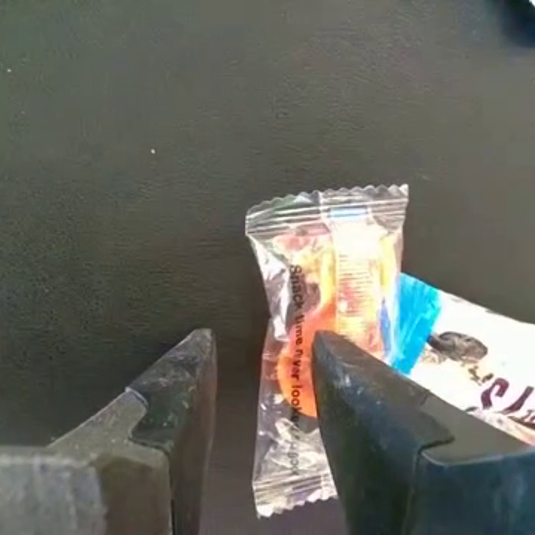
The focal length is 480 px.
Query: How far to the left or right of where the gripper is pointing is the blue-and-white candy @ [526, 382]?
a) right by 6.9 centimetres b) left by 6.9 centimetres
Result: a) right by 6.9 centimetres
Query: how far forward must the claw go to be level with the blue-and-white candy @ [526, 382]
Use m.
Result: 0.012 metres
